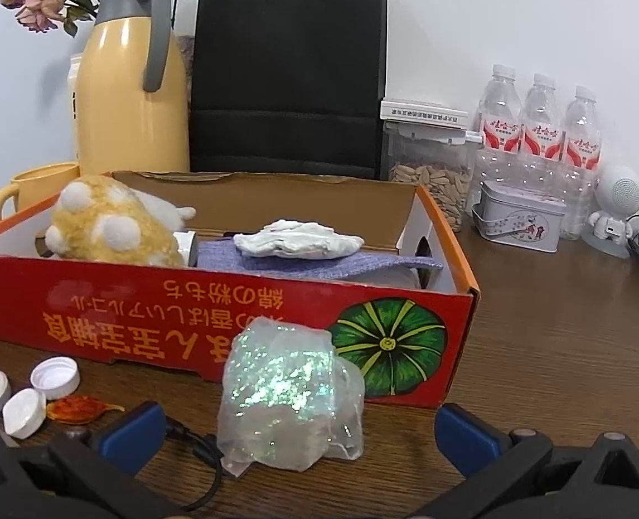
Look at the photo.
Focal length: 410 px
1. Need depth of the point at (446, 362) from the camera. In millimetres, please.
~192 millimetres
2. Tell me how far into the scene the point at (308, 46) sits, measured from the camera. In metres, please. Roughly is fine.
~0.47 metres
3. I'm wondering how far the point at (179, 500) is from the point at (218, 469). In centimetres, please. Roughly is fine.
~2 centimetres
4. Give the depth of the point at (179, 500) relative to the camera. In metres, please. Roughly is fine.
~0.14 metres
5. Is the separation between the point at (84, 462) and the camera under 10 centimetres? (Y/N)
Y
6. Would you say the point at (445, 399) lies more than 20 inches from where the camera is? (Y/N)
N
